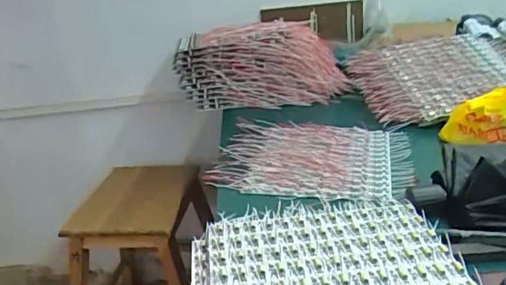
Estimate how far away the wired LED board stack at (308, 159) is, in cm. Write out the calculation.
Opposite edges: (205, 171), (414, 186)
Actual span ≈ 39.5 cm
Apparent span = sqrt((414 - 205)^2 + (186 - 171)^2) = 210 px
Focal length ≈ 480 px
Depth = focal length * actual span / apparent span = 480 * 39.5 / 210 = 90.3 cm
